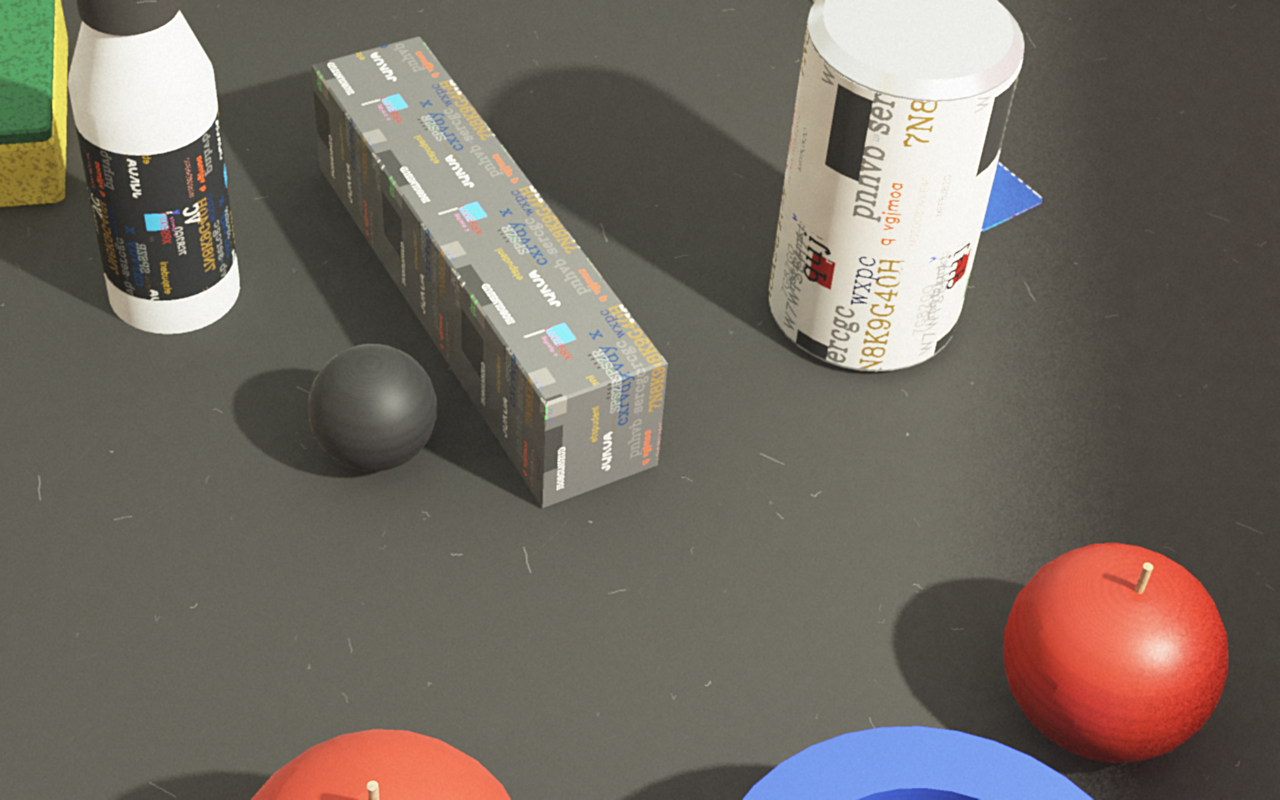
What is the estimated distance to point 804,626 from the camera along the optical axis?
580mm

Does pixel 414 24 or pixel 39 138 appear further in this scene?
pixel 414 24

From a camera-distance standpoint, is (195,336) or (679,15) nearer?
(195,336)

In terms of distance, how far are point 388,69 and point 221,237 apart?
8.9cm

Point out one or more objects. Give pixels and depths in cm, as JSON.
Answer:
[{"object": "ball", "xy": [372, 407], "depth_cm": 58.4}, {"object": "box", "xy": [490, 272], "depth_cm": 60.9}]

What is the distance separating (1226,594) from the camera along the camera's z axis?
1.961ft

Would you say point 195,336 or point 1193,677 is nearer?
point 1193,677

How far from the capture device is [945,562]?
0.600 metres

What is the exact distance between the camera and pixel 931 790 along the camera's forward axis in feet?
1.599

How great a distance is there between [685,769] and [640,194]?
0.810 feet

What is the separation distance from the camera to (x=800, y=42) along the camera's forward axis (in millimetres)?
783

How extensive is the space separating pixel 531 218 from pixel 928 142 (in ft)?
0.432

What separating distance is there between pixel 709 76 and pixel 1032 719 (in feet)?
1.058

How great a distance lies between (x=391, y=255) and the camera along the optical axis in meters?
0.664

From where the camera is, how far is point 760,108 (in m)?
0.752

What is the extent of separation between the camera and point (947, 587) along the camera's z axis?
593mm

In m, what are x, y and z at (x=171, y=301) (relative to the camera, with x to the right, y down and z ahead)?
(-0.154, -0.032, 0.639)

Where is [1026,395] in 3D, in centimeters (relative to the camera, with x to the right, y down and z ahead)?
(13.0, -0.2, 65.2)
